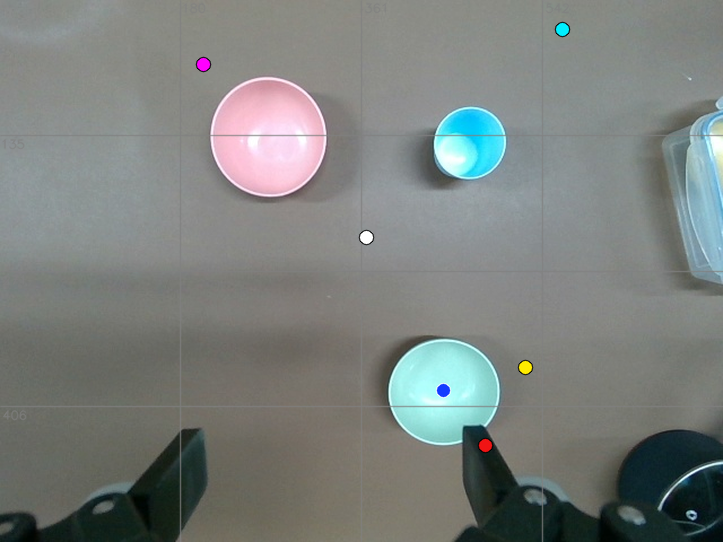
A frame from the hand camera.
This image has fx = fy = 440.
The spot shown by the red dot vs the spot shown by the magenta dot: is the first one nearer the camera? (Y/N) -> Y
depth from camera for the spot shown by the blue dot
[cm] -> 57.5 centimeters
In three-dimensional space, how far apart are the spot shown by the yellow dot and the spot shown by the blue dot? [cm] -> 11.1 centimeters
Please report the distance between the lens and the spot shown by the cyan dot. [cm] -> 51.9 centimeters
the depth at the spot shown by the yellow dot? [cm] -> 57.4 centimeters
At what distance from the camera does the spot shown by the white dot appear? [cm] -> 56.0 centimeters
